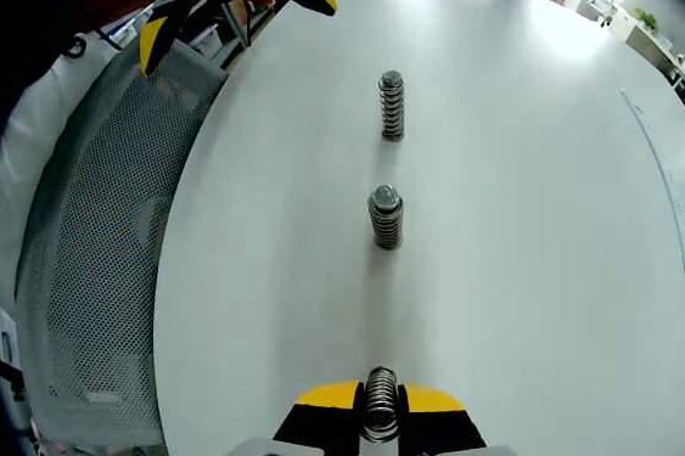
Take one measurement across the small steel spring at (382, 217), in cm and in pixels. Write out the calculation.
Physical span ≈ 1.3 cm
Edges: (371, 217), (402, 217)
Apparent span = 402 - 371 = 31 px
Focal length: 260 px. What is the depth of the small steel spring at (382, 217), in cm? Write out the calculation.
Depth = focal length * physical span / apparent span = 260 * 1.3 / 31 = 10.9 cm
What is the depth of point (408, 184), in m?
0.168
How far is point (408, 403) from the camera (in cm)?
8.9
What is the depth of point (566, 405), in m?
0.127
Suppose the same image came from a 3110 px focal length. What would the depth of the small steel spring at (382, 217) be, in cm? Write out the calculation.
Depth = focal length * physical span / apparent span = 3110 * 1.3 / 31 = 130.4 cm
